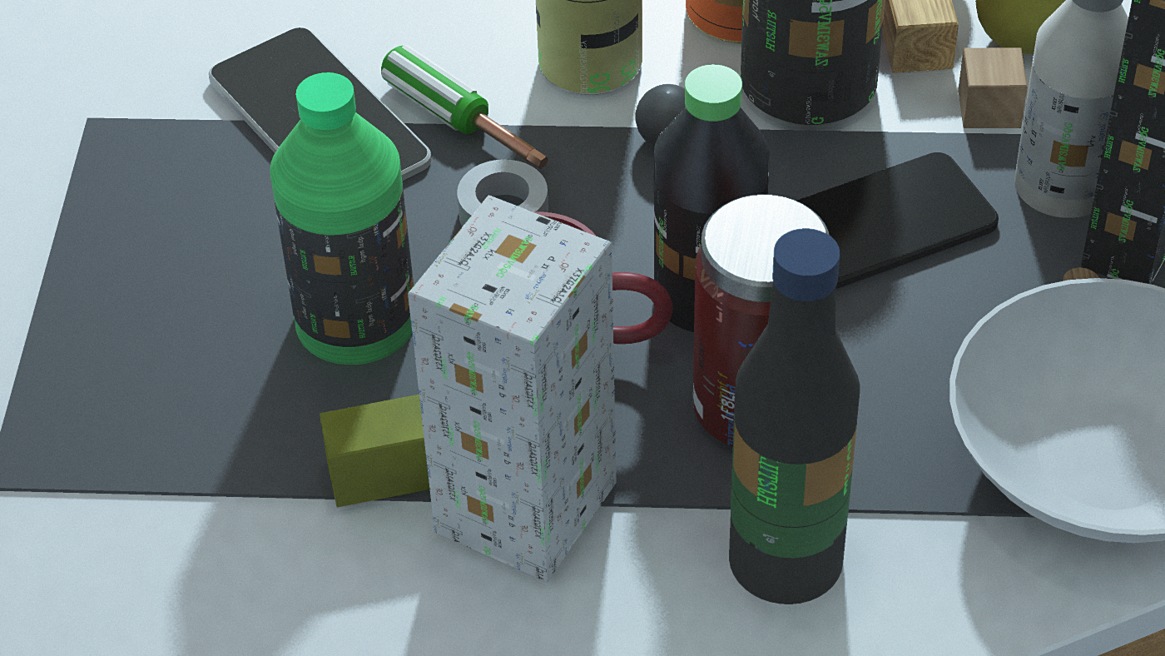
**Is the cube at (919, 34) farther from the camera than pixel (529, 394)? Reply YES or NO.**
YES

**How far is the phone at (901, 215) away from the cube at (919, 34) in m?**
Straight line: 0.14 metres.

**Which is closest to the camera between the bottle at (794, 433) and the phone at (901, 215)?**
The bottle, it seems.

